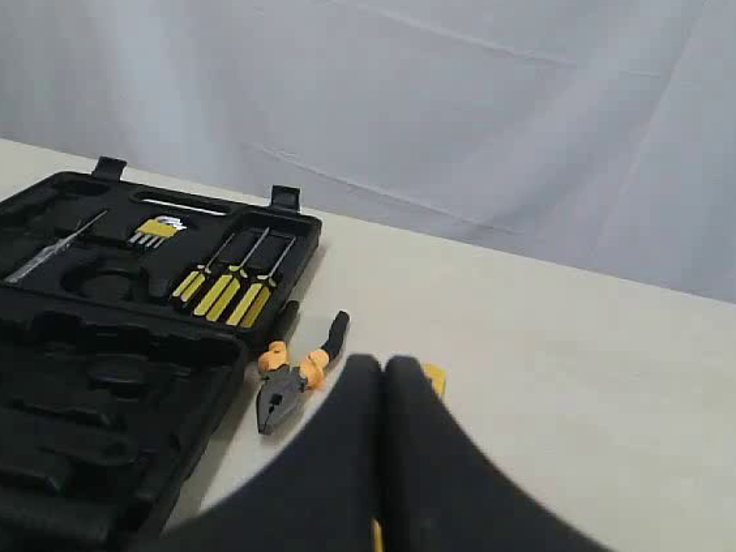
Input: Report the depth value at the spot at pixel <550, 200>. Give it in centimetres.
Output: 101 cm.
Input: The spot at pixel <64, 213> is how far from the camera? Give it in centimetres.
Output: Close to 59 cm.
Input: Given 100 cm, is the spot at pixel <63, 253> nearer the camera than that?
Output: yes
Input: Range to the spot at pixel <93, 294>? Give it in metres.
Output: Its depth is about 0.49 m.
